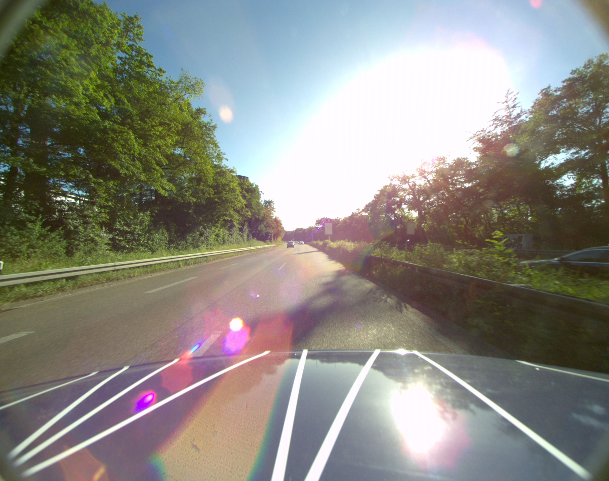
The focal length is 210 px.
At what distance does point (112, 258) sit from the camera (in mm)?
13146

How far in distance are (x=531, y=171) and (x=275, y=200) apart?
184ft

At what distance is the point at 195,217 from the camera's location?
2115cm

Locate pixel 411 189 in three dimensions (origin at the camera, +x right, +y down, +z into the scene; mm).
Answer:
(20344, -10299, 41335)

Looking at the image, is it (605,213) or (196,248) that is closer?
(605,213)

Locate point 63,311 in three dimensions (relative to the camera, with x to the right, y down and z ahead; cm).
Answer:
(-651, 184, 574)

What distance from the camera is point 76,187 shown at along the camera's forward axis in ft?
46.4

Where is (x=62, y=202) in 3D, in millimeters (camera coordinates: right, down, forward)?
(-13329, -2237, 11716)

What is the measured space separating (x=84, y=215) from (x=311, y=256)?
16595 millimetres

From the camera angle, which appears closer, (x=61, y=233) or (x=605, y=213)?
(x=61, y=233)

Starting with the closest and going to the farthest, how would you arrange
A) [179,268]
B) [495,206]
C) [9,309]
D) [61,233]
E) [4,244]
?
[9,309]
[4,244]
[61,233]
[179,268]
[495,206]

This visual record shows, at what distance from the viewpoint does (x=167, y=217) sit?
67.2ft

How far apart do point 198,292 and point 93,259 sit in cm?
887

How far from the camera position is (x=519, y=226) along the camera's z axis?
20.3 m

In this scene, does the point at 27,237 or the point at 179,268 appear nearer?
the point at 27,237

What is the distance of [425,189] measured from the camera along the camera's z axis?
34.2 meters

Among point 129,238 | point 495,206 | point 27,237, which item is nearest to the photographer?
point 27,237

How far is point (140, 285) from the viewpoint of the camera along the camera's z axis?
9092 millimetres

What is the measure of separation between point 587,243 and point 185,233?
32.9 metres

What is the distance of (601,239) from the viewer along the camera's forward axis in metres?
14.6

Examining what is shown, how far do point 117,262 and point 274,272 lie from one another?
8667mm

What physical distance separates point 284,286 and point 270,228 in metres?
59.5

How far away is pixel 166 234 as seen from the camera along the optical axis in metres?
18.2
